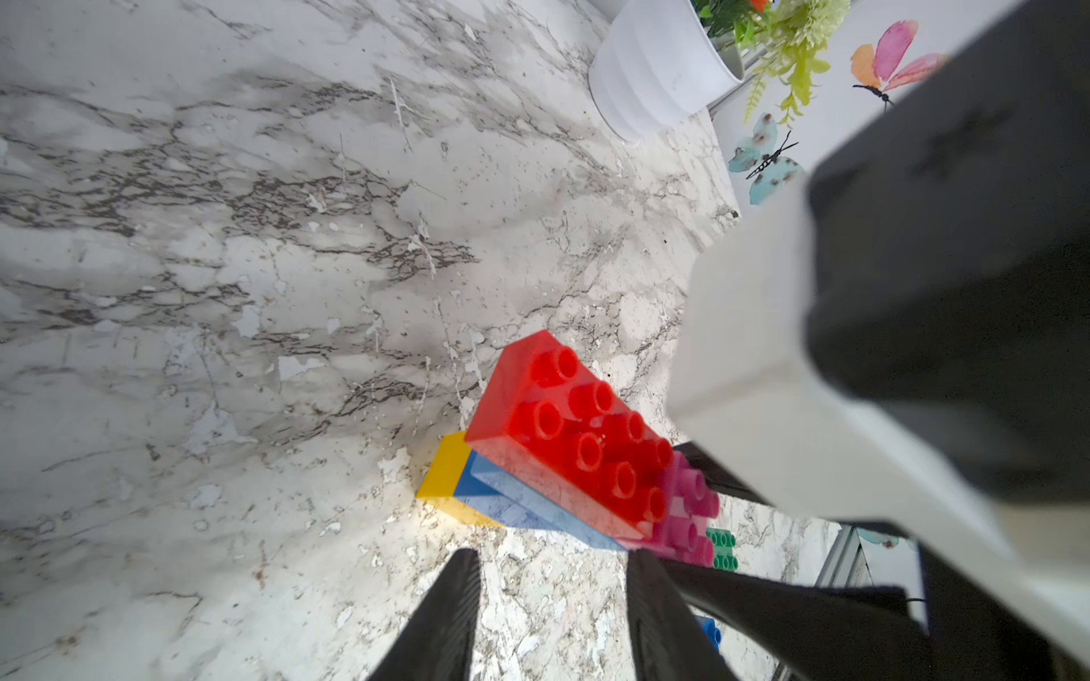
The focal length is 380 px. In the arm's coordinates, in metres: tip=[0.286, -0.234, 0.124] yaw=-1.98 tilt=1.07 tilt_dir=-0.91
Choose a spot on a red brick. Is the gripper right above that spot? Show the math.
Red brick: at (566, 435)
Going straight down, the gripper lands at: (385, 547)
Gap right in the picture ~ -0.001 m
Gap up in the picture ~ 0.028 m
Picture right, in the arm's axes = (cos(yaw), sin(yaw)) = (cos(-1.98), sin(-1.98)) = (-0.398, -0.917)
Picture up, in the arm's axes = (-sin(yaw), cos(yaw)) = (0.917, -0.398)
Move = gap right * picture right + gap up * picture up = -0.001 * (-0.398, -0.917) + 0.028 * (0.917, -0.398) = (0.026, -0.010) m
New position = tip + move = (0.286, -0.234) + (0.026, -0.010) = (0.312, -0.244) m
Distance to move = sqrt(0.026**2 + (-0.010)**2) = 0.028 m
Lined up (within 0.02 m)? 0.028 >= 0.02, so no
